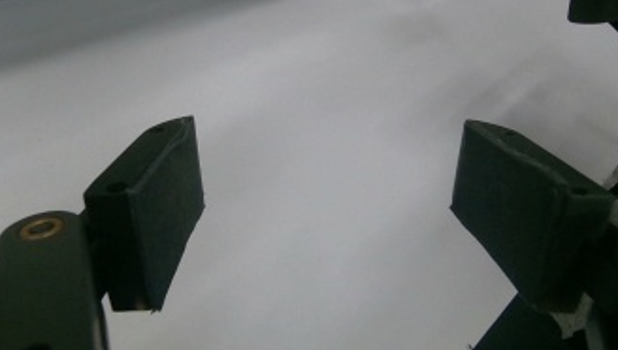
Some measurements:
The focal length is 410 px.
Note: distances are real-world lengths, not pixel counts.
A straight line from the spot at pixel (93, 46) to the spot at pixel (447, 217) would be 23.1cm long.
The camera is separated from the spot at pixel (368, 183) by 24.8cm.
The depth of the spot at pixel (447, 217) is 25.9cm.
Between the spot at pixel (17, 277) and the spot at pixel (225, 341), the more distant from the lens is the spot at pixel (225, 341).
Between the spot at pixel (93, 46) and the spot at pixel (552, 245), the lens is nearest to the spot at pixel (552, 245).
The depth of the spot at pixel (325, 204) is 23.1cm.
